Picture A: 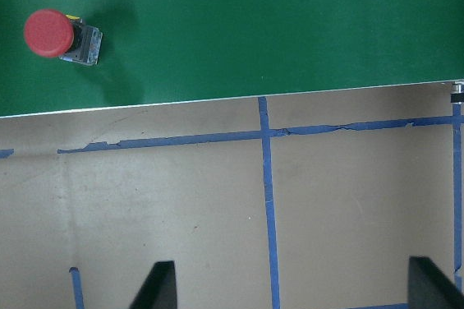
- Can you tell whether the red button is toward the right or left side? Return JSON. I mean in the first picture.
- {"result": "left"}
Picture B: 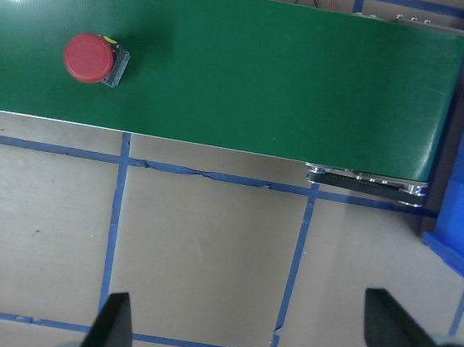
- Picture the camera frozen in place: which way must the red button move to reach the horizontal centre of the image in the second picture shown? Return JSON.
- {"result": "right"}
